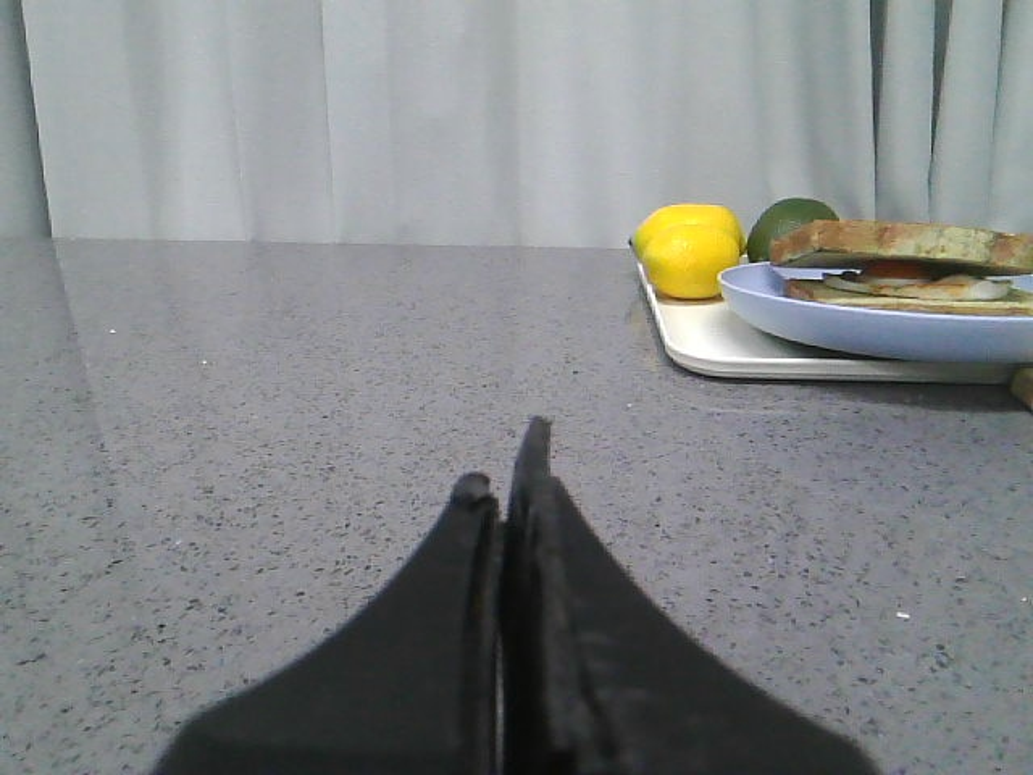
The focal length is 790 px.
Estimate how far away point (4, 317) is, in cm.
56.7
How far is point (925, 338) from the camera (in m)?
0.401
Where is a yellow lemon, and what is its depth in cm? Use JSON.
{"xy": [690, 251], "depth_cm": 56.9}
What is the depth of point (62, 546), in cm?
29.4
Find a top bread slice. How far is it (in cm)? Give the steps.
Location: (903, 244)
Edges: (901, 263), (903, 223)
Size in pixels = sqrt((903 - 901)^2 + (263 - 223)^2) = 40 px
True size: about 2.3 cm
Distance from the camera = focal length * true size / size in pixels = 790 * 2.3 / 40 = 45.4 cm
